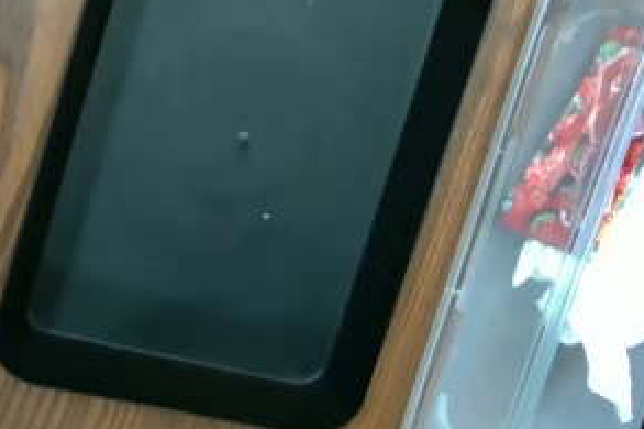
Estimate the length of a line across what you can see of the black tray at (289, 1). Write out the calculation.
Real span ≈ 20.1 cm
Edge pixels: (65, 84), (430, 192)
Apparent span = sqrt((430 - 65)^2 + (192 - 84)^2) = 381 px
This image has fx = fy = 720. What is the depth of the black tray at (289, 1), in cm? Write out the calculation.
Distance = focal length * real span / apparent span = 720 * 20.1 / 381 = 38.0 cm
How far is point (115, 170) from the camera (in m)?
0.36
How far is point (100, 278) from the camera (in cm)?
36.7
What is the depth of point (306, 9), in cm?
37.3
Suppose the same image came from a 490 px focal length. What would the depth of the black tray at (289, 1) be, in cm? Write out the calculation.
Distance = focal length * real span / apparent span = 490 * 20.1 / 381 = 25.9 cm
